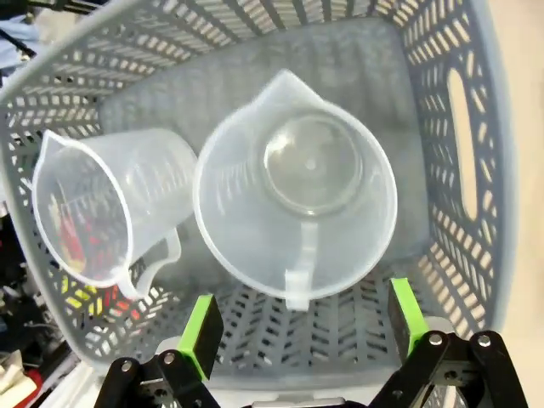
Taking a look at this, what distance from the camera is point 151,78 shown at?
241 millimetres

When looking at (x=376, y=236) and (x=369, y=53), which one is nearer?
(x=376, y=236)

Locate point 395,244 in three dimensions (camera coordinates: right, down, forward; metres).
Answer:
(0.103, 0.030, 0.248)

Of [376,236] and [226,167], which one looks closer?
[376,236]

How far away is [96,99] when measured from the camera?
244mm

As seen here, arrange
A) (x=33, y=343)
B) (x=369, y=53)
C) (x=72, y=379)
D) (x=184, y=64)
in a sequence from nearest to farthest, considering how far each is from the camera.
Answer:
(x=369, y=53) < (x=184, y=64) < (x=72, y=379) < (x=33, y=343)

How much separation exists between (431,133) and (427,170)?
3.5 centimetres

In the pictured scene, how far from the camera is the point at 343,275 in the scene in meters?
0.15

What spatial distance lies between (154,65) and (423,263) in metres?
0.27

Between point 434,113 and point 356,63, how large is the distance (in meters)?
0.07

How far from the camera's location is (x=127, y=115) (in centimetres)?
25.6

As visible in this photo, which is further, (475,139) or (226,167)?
(226,167)

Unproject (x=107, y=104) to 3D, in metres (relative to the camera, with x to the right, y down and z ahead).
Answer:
(-0.160, -0.100, 0.255)

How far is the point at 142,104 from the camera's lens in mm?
250

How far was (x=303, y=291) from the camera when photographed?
0.15 meters

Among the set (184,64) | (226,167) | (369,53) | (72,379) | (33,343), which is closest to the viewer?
(226,167)

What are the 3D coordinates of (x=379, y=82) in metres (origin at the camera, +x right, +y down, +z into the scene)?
(0.081, -0.096, 0.213)

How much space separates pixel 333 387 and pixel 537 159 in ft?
0.85

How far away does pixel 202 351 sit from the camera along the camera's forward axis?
4.37 inches

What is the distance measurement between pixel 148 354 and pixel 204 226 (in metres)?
0.13

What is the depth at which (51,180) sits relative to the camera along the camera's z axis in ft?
0.57

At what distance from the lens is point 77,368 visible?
4.132 feet

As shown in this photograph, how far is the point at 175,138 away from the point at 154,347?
0.542ft
